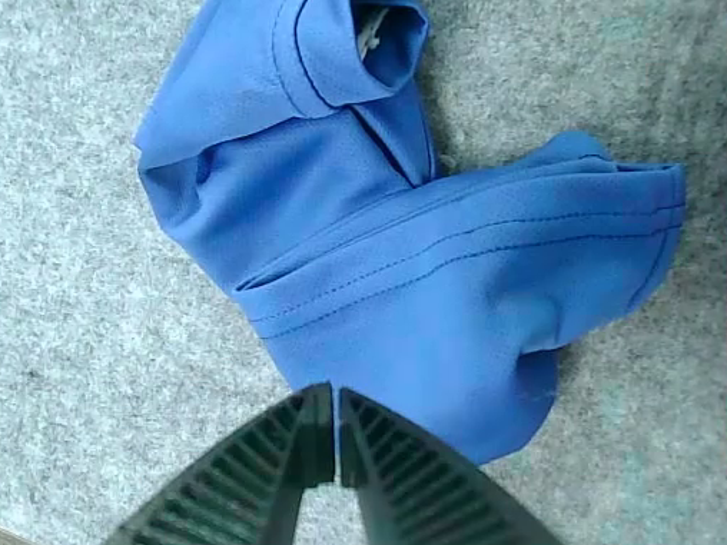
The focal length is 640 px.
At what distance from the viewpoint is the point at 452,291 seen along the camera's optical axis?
18.0 centimetres

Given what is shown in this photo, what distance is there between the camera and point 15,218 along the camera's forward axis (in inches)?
11.04

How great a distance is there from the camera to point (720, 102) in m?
0.203

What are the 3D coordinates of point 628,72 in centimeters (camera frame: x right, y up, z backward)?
(8.5, 6.4, -20.9)

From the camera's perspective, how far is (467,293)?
0.176 m

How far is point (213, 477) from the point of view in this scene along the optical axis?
101 millimetres

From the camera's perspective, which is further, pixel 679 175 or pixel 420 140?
pixel 420 140

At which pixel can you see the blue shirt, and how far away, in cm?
[398,292], 19.5 cm

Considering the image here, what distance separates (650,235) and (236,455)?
0.133 metres

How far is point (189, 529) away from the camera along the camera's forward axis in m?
0.089

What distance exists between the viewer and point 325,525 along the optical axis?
252 mm

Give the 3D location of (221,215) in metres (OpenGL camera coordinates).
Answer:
(-0.046, 0.019, -0.211)

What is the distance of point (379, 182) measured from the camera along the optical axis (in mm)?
203

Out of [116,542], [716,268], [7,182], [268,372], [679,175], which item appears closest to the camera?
[116,542]

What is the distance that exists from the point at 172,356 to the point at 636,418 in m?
0.178

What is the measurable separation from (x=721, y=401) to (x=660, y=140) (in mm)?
87

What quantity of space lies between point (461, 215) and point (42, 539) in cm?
24.6

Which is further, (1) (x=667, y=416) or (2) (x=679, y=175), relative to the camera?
(1) (x=667, y=416)
